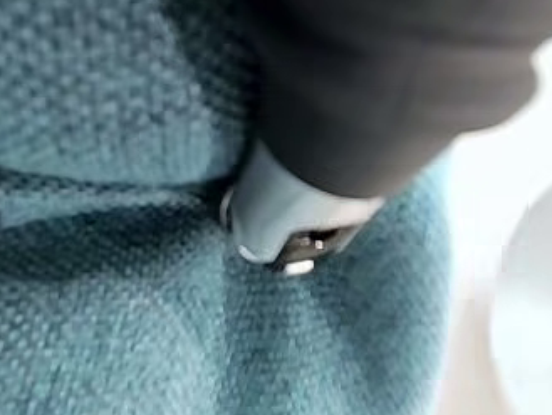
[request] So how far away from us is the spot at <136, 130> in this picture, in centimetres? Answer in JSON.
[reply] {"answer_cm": 7.4}
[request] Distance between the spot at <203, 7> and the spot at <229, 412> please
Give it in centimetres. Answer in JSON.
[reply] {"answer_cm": 7.5}
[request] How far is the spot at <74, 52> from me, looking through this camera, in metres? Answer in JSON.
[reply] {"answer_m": 0.069}
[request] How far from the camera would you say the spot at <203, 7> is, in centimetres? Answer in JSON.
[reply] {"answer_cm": 6.9}
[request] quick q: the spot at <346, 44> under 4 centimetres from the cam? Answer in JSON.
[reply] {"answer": false}
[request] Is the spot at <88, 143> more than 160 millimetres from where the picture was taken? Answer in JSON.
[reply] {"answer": false}
